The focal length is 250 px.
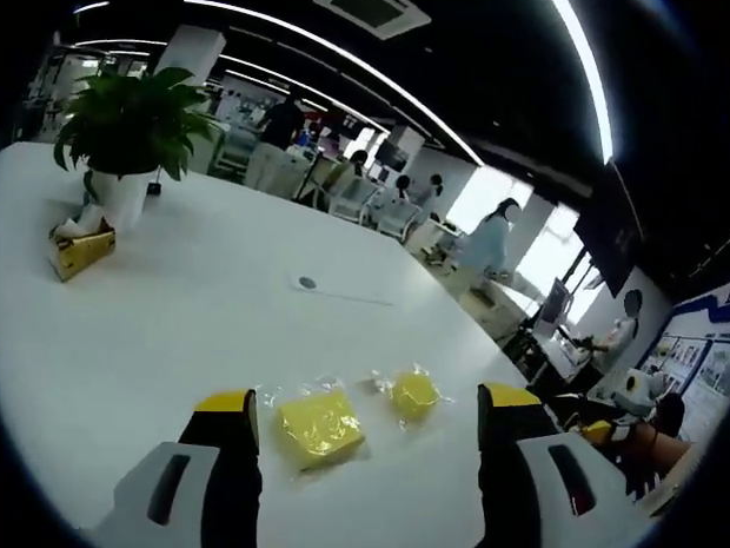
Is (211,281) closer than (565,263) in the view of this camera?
Yes

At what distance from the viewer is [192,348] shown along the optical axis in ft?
0.85

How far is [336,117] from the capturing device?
288.5 centimetres

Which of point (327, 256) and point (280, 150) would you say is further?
point (280, 150)

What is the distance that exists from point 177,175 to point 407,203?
300.6 centimetres

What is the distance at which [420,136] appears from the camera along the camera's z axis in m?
6.34

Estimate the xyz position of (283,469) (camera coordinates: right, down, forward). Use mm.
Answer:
(-88, 209, 195)

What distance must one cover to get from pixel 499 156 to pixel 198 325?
226.86 inches

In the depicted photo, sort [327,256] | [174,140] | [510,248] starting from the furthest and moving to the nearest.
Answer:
[510,248]
[327,256]
[174,140]

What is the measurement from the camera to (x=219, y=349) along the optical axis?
285 millimetres

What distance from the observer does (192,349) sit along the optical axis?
257 mm

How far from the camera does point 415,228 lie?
395.4 centimetres

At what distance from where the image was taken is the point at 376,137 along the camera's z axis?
652.2 centimetres

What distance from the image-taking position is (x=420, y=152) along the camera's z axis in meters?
6.88

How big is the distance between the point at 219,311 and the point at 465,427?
1.573 feet

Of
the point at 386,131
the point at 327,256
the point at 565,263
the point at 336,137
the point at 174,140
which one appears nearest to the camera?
the point at 174,140

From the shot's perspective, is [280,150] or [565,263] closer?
[280,150]

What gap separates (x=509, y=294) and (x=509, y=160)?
405.2 cm

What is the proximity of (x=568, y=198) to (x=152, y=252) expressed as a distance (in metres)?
5.86

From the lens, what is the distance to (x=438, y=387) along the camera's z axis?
17.92 inches

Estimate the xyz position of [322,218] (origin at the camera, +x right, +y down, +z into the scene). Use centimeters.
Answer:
(-18.0, -23.1, 101.6)

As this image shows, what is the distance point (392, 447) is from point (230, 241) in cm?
52.7

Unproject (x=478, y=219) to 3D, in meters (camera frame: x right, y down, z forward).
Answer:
(2.681, -1.280, 5.369)
